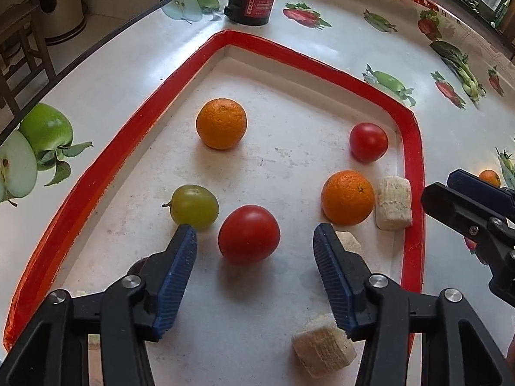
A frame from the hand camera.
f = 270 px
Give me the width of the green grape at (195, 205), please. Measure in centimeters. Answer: 2.8 cm.
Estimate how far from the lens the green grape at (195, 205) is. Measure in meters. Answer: 0.139 m.
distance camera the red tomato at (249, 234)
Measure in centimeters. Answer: 12.7 cm.
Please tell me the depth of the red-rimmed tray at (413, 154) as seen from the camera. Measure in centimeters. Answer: 20.7 cm.
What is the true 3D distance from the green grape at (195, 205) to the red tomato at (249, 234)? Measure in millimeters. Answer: 33 mm.
